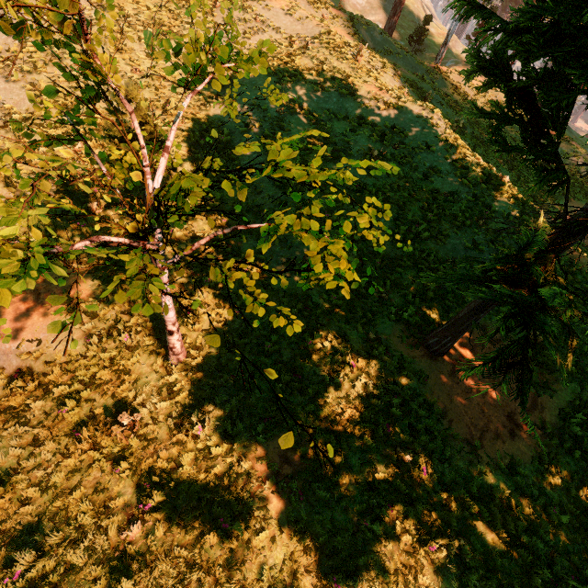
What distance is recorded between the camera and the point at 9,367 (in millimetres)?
7004

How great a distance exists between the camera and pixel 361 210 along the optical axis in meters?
4.16

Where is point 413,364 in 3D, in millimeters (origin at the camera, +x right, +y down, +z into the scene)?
(3291, 1929, 8070)

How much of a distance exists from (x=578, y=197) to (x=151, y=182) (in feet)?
94.5

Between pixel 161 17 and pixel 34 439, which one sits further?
pixel 161 17

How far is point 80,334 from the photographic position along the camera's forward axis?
7.48 m

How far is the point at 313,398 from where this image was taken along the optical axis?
7.17 meters

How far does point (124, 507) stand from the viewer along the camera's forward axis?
5605 mm

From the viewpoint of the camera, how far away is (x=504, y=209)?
38.0ft

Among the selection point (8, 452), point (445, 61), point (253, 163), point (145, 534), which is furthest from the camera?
point (445, 61)

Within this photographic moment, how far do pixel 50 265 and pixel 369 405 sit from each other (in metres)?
6.83

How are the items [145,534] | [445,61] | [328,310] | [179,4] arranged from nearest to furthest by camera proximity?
[145,534]
[328,310]
[179,4]
[445,61]

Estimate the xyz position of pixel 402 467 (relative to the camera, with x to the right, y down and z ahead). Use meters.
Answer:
(2.42, 3.84, 6.52)

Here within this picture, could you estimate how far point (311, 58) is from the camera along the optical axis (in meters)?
14.3

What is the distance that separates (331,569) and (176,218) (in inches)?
266

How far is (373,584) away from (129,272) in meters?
7.00

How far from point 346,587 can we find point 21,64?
1917 cm

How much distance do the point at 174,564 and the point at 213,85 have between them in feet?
26.3

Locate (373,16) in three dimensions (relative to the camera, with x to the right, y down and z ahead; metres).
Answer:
(8.53, -29.72, 31.55)

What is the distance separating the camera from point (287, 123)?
12641mm

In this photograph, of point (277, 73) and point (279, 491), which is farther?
point (277, 73)

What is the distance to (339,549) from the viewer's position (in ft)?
18.6

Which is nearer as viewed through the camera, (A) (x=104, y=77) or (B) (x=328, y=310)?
(A) (x=104, y=77)
